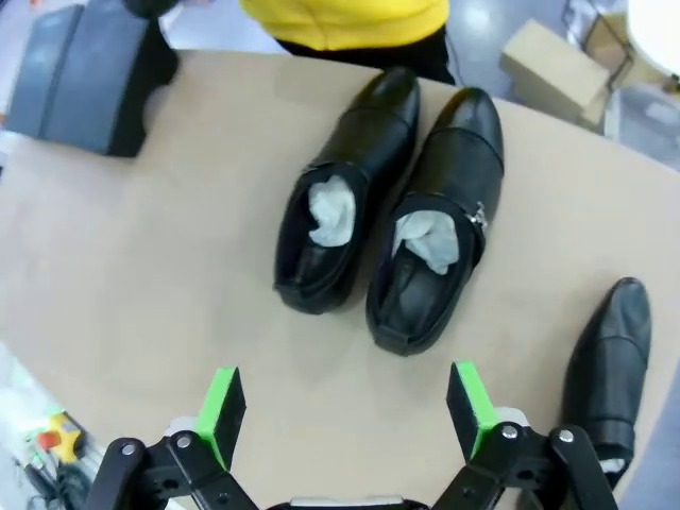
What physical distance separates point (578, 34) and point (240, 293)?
157.1 centimetres

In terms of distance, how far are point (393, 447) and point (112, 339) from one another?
1.273ft

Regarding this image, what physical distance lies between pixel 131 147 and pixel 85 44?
0.686 ft

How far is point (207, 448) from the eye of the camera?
8.7 centimetres

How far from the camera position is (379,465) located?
35.9 centimetres

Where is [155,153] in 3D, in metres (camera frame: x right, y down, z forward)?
(-0.255, -0.151, 0.479)

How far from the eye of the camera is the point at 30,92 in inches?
19.47

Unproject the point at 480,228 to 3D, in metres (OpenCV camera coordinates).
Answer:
(0.112, -0.027, 0.293)

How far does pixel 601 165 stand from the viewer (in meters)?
0.342

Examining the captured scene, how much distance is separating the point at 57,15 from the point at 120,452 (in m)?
0.784

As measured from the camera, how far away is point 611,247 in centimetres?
33.0

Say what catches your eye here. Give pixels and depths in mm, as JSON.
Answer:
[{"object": "paired shoes", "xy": [425, 169], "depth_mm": 323}]

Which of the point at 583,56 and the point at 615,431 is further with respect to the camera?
the point at 583,56

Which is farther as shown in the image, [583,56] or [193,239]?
[583,56]

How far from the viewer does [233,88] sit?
462 millimetres

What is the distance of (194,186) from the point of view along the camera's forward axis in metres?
0.453

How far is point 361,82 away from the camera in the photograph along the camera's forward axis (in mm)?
419

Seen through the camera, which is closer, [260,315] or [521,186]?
[521,186]
